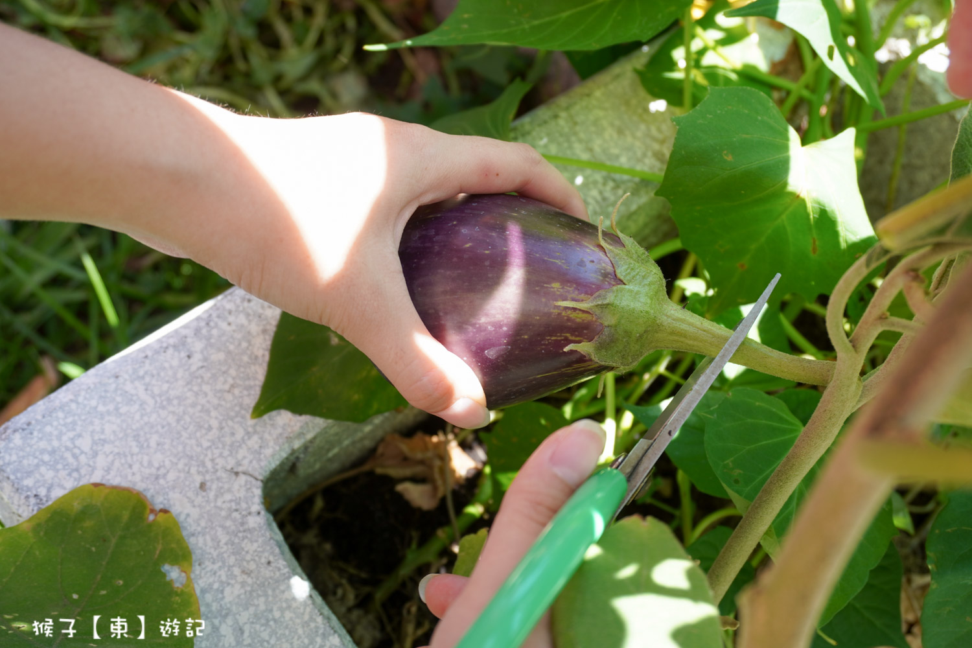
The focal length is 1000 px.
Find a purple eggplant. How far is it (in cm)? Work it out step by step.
Location: (542, 297)
Edge pixels: (398, 256), (824, 381)
Span in pixels = √((824 - 398)² + (381 - 256)²) = 444 px
True span ≈ 16.2 cm
Depth = focal length · true span / span in pixels = 1000 · 16.2 / 444 = 36.5 cm
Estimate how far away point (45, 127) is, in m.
0.313
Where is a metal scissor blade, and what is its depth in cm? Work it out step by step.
Location: (682, 405)
Edge pixels: (614, 514), (777, 273)
Span in pixels = √((777 - 614)² + (514 - 273)²) = 291 px
True span ≈ 10.0 cm
Depth = focal length · true span / span in pixels = 1000 · 10.0 / 291 = 34.4 cm
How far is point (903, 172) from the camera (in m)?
0.556
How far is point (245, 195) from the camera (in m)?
0.342
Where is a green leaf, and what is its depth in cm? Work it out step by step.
Location: (759, 455)
Edge pixels: (720, 402), (866, 579)
Span in pixels = √((866 - 720)² + (579 - 402)²) = 229 px
True span ≈ 8.8 cm
Depth = focal length · true span / span in pixels = 1000 · 8.8 / 229 = 38.4 cm
